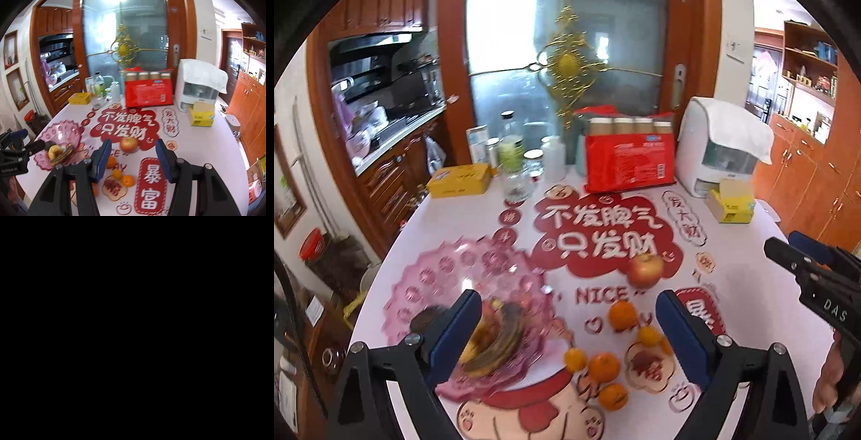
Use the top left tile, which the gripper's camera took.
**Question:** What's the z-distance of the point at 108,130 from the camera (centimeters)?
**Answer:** It's roughly 46.3 cm from the lens.

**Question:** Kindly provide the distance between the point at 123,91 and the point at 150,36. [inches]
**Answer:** It comes to 18.0 in.

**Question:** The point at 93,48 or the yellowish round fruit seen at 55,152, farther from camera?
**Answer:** The more distant is the point at 93,48.

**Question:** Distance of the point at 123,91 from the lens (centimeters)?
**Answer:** The point at 123,91 sits about 76.6 cm away.

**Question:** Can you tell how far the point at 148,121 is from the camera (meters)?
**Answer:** Somewhere near 0.503 m.

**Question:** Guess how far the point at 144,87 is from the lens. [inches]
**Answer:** Close to 21.3 in.

